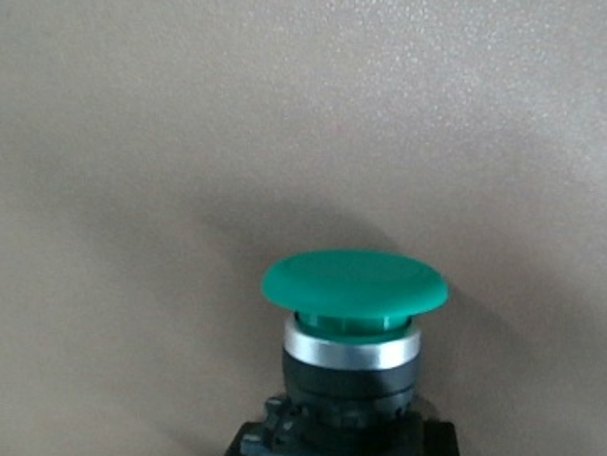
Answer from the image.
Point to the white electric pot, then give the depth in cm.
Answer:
The camera can't see the white electric pot from here.
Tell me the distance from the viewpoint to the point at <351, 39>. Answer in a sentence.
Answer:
The range from the camera to the point at <351, 39> is 15.2 cm.
